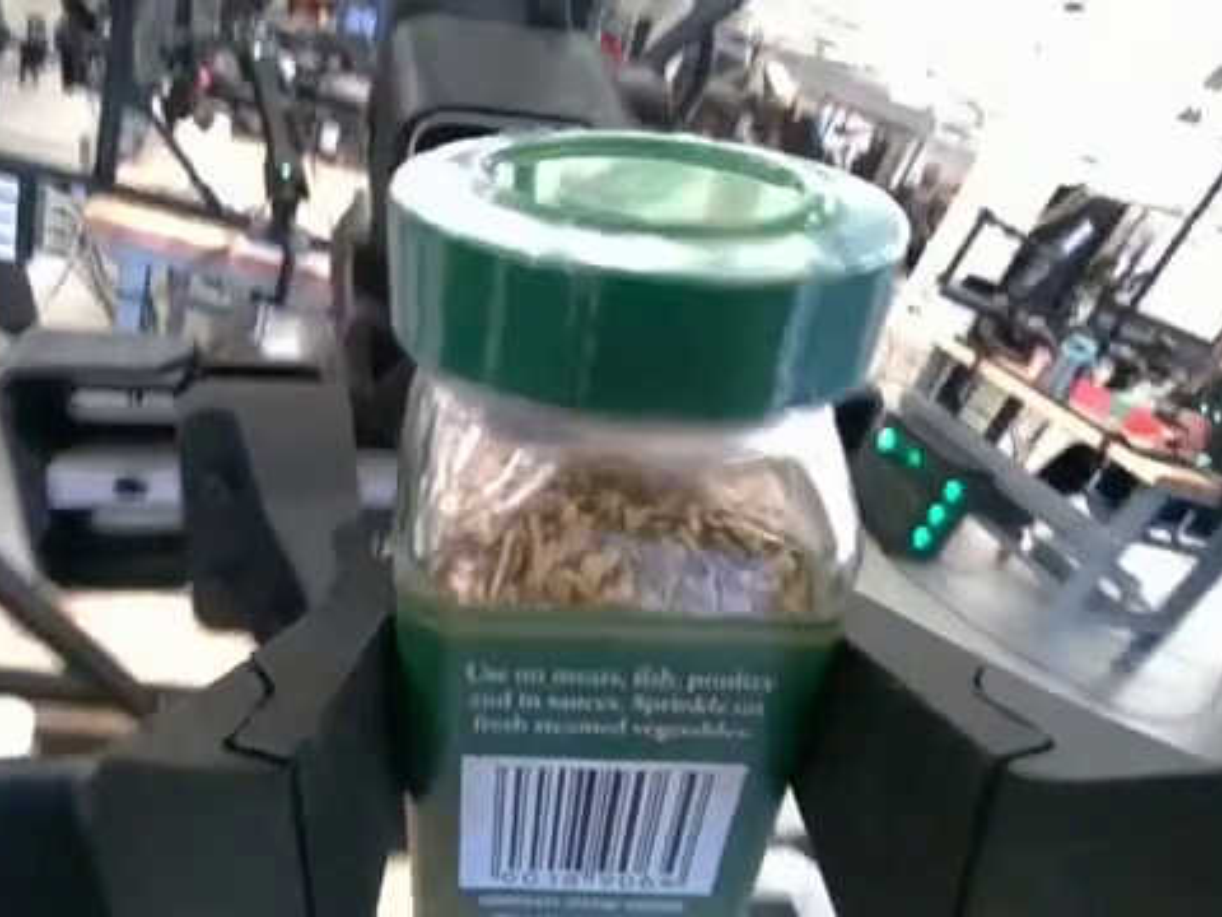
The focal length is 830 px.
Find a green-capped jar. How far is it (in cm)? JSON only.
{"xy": [640, 276], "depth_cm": 5.7}
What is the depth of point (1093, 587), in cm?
315.9
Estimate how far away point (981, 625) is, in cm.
317.3
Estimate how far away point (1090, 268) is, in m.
3.721
